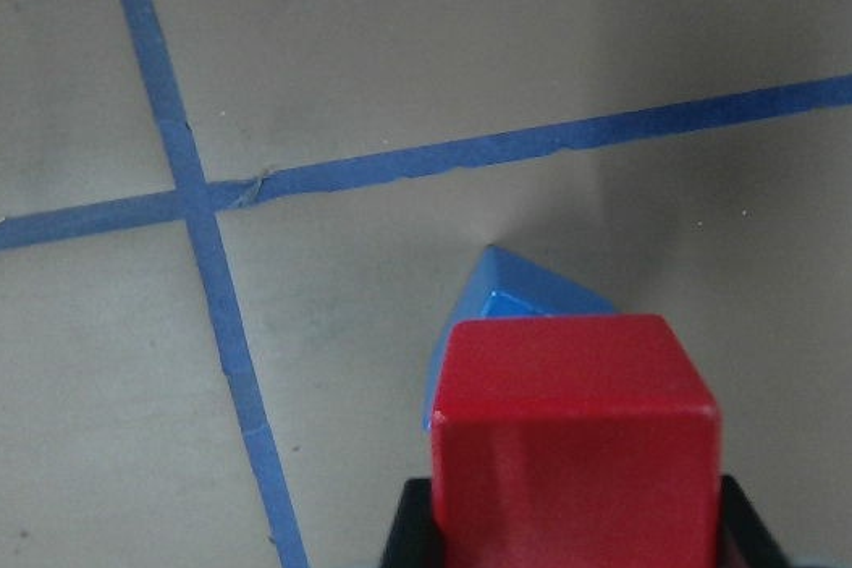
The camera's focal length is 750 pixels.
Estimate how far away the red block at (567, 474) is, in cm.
12.9
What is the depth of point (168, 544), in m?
0.280
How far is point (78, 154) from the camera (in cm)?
24.2
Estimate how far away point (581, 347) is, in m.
0.151
